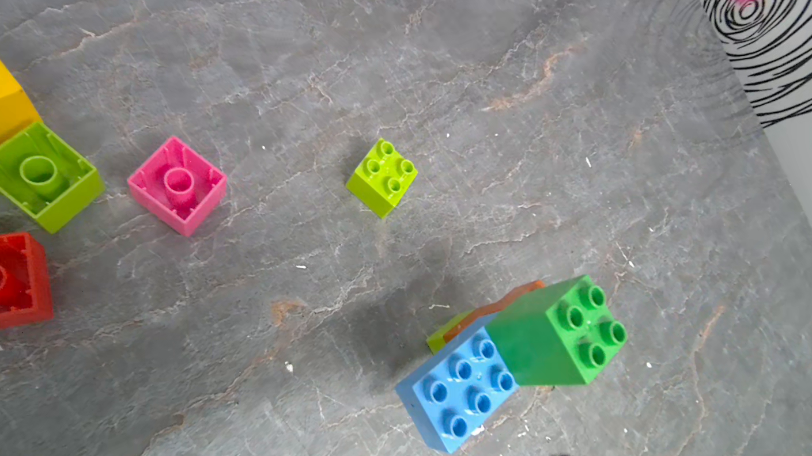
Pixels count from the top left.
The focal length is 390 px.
If a robot asked for the item further right, in the camera's view, chose wrongly, which did it take, the blue brick at (453, 392) or the pink brick at (180, 186)?
the pink brick
If a sheet slid horizontally across the camera's lens and covered the blue brick at (453, 392) before the green square lego brick at (38, 172), which side did it come in from, right or left?
right
If you packed items into a bag while scanning the picture left to right, would the green square lego brick at (38, 172) go in after the pink brick at (180, 186)?
no
In a top-to-bottom list of what's in the photo, would the pink brick at (180, 186) be placed ahead of the blue brick at (453, 392)?
yes
